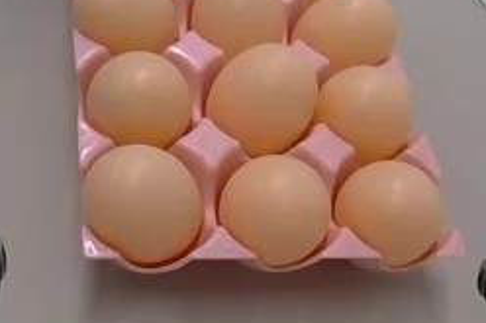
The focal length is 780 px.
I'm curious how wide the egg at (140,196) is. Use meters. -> roughly 0.043 meters
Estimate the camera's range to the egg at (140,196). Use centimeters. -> roughly 25.3 centimeters
